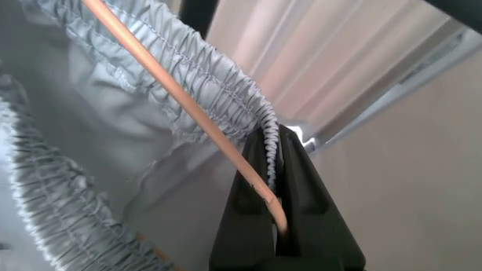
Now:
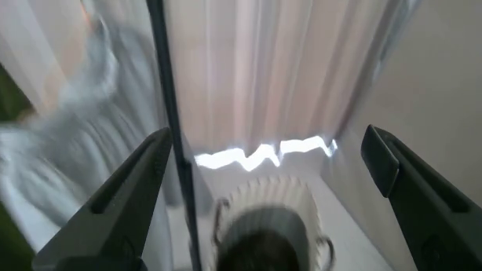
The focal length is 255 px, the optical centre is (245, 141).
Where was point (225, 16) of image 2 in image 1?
out of view
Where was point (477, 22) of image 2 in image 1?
out of view
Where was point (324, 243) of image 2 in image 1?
out of view
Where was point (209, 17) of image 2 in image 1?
out of view
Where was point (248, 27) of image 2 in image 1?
out of view
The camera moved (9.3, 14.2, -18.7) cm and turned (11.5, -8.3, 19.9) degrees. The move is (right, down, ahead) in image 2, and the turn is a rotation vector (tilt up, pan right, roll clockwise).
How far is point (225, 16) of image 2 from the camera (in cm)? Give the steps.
Same point in image 1: out of view, so can't triangulate
Depth by eye ≈ 102.1 cm
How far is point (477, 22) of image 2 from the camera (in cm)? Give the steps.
Same point in image 1: out of view, so can't triangulate
Depth by eye ≈ 78.6 cm
